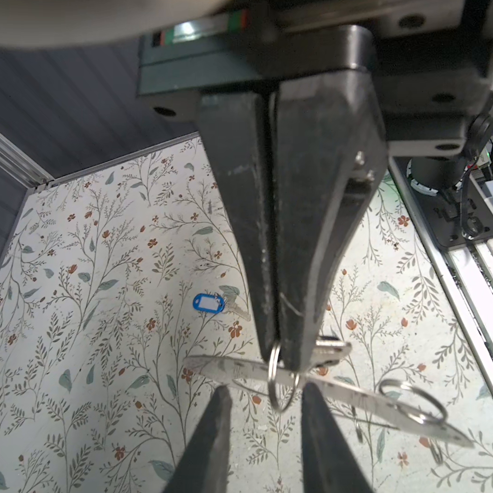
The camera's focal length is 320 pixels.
remaining fingertip advance to the blue-tagged key at (208, 303) (cm) = 27.4
TCP lateral offset to the blue-tagged key at (208, 303) (cm) = 7.0 left
